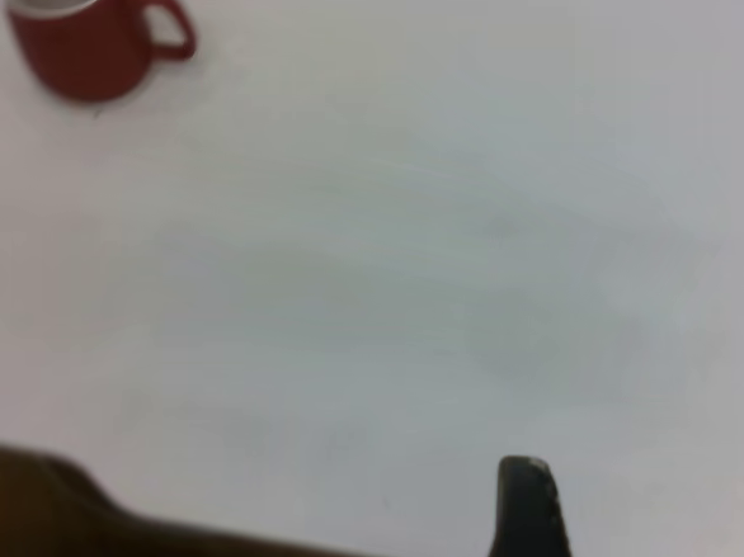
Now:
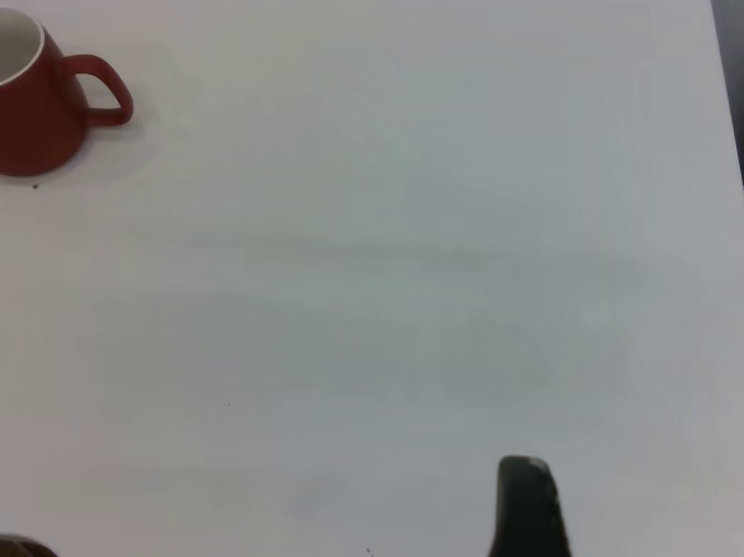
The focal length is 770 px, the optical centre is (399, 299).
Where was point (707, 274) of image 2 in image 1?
[742, 262]
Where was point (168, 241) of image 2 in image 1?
[220, 179]
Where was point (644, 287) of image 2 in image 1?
[677, 269]
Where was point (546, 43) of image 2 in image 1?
[608, 15]
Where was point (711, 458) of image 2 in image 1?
[723, 440]
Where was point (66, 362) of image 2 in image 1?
[116, 285]
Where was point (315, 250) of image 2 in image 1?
[360, 201]
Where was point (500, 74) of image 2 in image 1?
[559, 42]
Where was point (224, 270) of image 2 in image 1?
[271, 213]
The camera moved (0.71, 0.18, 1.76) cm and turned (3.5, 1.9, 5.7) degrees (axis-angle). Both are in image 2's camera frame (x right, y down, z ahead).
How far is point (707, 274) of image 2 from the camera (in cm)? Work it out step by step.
Match in image 1: (742, 262)
Lens distortion: small
Without the rotation = (742, 262) rotated by (-3.5, -1.9, -5.7) degrees = (708, 277)
Disparity in y = 277 − 274 = 3 px, too small to triangulate
Estimated depth ≈ 54.1 cm
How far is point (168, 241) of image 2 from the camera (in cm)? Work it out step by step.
Match in image 1: (220, 179)
Lens distortion: small
Without the rotation = (220, 179) rotated by (-3.5, -1.9, -5.7) degrees = (185, 246)
Disparity in x = 185 − 168 = 17 px
Pixels from centre = 185 − 399 = -214 px
Depth = (focal length × move right − pixels from centre × move ahead) ÷ disparity = (770 × 0.71 − (-214) × 1.76) ÷ 17 = (546.7 − (-376.64)) ÷ 17 = 923.34 ÷ 17 = 54.3 cm
